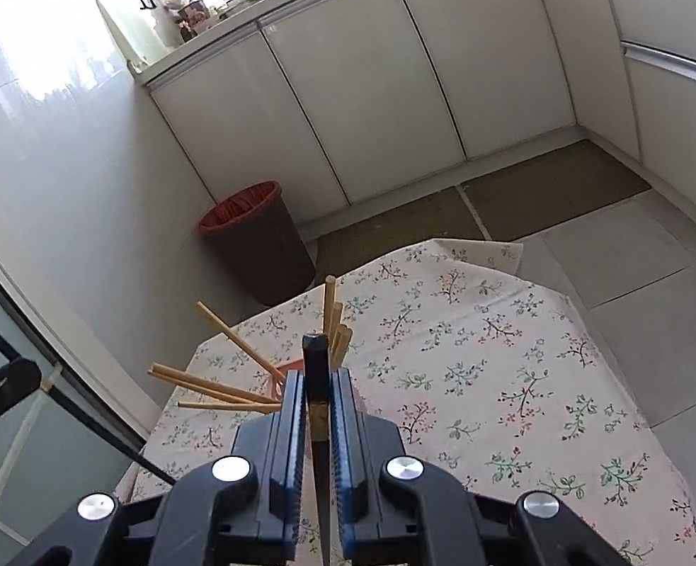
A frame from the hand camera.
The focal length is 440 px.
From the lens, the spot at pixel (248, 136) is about 124.3 centimeters away.
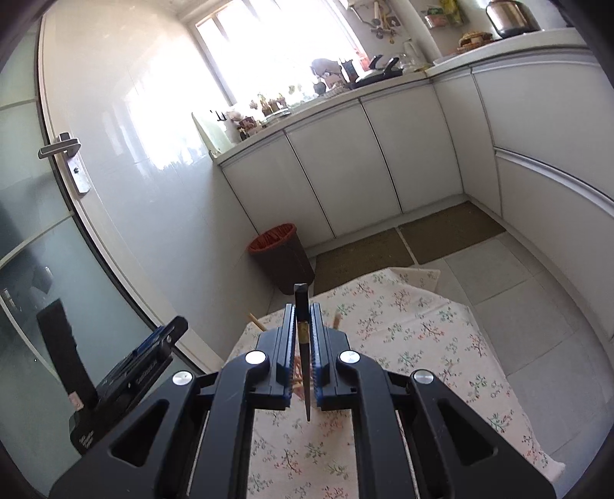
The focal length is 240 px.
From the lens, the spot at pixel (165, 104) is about 82.1 centimeters away.
